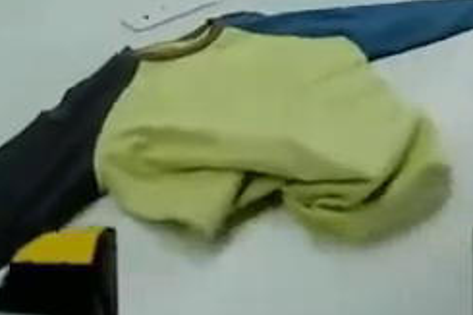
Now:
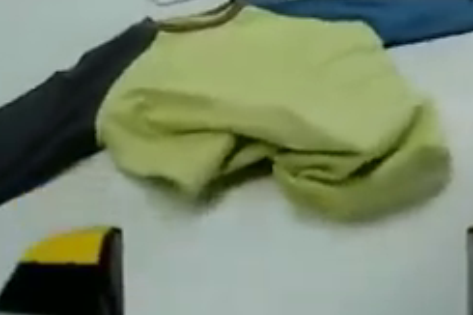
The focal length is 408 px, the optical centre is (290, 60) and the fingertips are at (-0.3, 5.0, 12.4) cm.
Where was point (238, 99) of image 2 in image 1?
[238, 132]
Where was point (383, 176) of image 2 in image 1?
[391, 199]
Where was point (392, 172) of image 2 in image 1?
[400, 194]
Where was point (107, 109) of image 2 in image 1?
[102, 150]
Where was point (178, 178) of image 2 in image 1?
[190, 219]
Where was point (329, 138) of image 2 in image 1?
[337, 166]
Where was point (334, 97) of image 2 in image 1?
[333, 121]
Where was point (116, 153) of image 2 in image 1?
[120, 197]
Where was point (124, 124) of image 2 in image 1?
[122, 165]
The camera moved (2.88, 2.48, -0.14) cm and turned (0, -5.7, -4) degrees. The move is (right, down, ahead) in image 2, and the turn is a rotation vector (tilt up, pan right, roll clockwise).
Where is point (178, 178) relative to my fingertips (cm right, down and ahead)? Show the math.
Match in image 1: (190, 219)
Lens distortion: noticeable, but triangulation still works here
With the camera's turn undone = (190, 219) rotated by (0, 5.7, 4) degrees = (222, 210)
Parallax in x = 222 - 178 = 44 px
Pixels from centre = 222 - 290 = -68 px
Depth = (focal length * move right - pixels from centre * move ahead) / parallax = (408 * 2.88 - (-68) * (-0.14)) / 44 = (1175.04 - 9.52) / 44 = 1165.52 / 44 = 26.5 cm
Right of the camera ≈ -7.7 cm
Down from the camera ≈ 8.1 cm
Offset = (right, down, depth) - fingertips = (-7.7, 8.1, 26.5) - (-0.3, 5.0, 12.4) = (-7.4, 3.1, 14.1) cm
Between the fingers? no
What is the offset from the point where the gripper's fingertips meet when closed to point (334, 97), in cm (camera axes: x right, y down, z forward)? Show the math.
Match in image 1: (333, 121)
Lens distortion: small
With the camera's turn undone = (333, 121) rotated by (0, 5.7, 4) degrees = (370, 126)
Parallax in x = 370 - 334 = 36 px
Pixels from centre = 370 - 290 = 80 px
Depth = (focal length * move right - pixels from centre * move ahead) / parallax = (408 * 2.88 - 80 * (-0.14)) / 36 = (1175.04 - (-11.2)) / 36 = 1186.24 / 36 = 33.0 cm
Right of the camera = (x - centre x) * depth / focal length = (334 - 290) * 33.0 / 408 = 3.6 cm
Down from the camera = (y - centre y) * depth / focal length = (97 - 60) * 33.0 / 408 = 3.0 cm
Offset = (right, down, depth) - fingertips = (3.6, 3.0, 33.0) - (-0.3, 5.0, 12.4) = (3.9, -2.0, 20.6) cm
Between the fingers? no
